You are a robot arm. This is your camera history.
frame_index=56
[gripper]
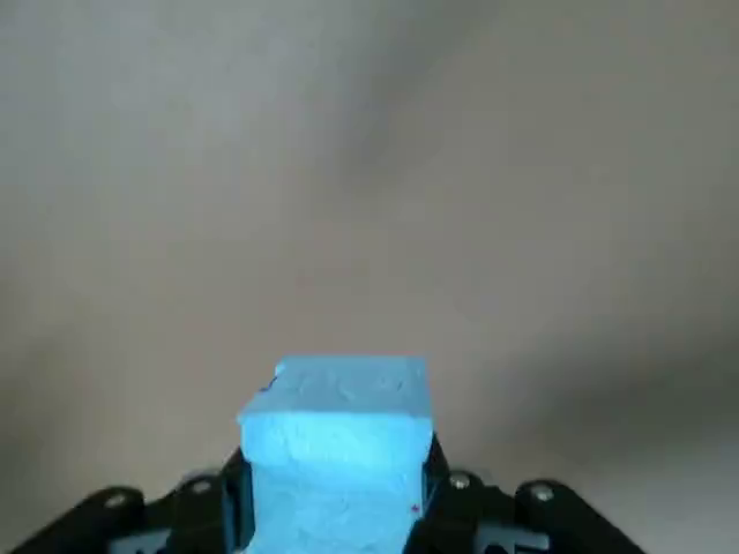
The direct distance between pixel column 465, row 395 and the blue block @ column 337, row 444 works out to 23 cm.
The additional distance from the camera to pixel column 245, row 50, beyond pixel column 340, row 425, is 19 cm.
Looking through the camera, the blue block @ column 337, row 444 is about 12 cm away.
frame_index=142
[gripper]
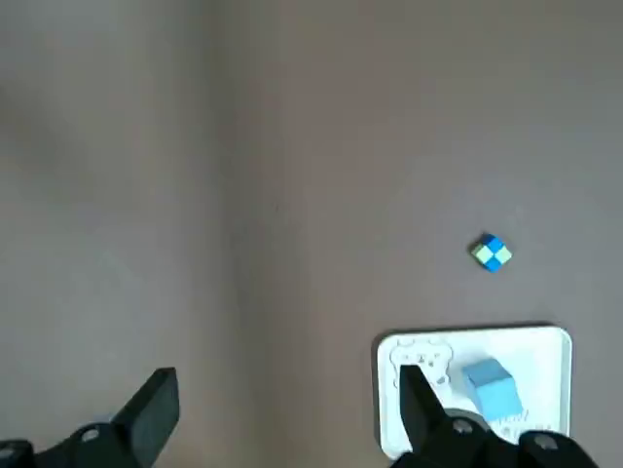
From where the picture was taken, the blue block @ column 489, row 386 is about 55 cm away.
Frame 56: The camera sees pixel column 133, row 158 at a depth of 34 cm.
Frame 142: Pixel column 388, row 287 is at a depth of 60 cm.
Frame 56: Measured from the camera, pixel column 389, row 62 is 28 cm away.
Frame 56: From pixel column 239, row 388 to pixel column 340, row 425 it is 28 cm.
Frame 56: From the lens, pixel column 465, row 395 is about 33 cm away.
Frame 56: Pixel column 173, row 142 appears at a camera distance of 33 cm.
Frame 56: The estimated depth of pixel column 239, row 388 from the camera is 37 cm.
